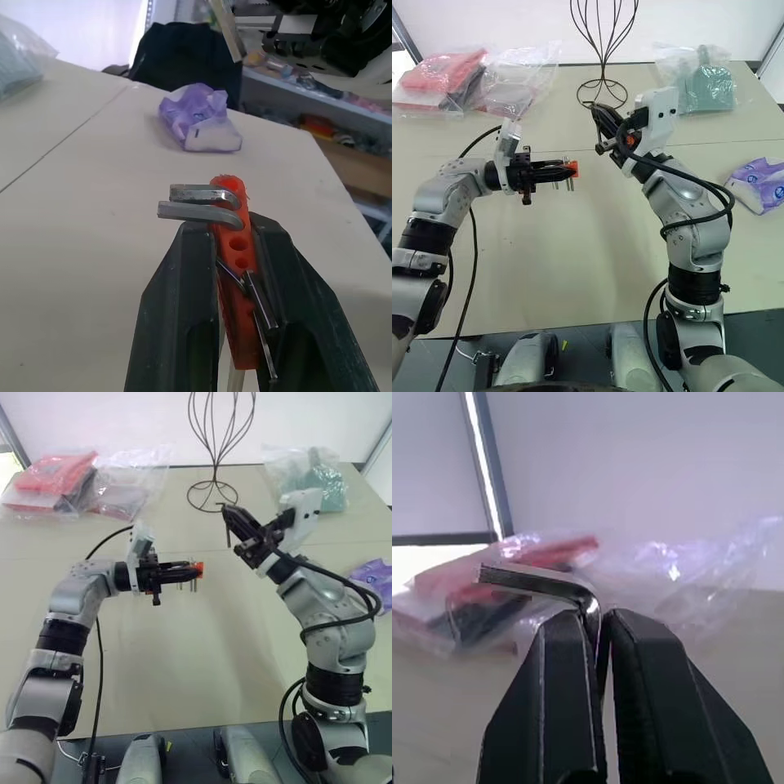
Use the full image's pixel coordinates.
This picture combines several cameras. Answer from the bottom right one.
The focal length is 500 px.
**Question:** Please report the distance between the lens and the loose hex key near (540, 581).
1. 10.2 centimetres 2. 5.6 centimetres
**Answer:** 1

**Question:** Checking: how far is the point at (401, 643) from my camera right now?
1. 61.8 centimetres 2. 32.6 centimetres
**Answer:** 1

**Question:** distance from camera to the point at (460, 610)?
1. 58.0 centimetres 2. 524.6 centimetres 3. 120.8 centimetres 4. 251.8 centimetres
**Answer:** 1

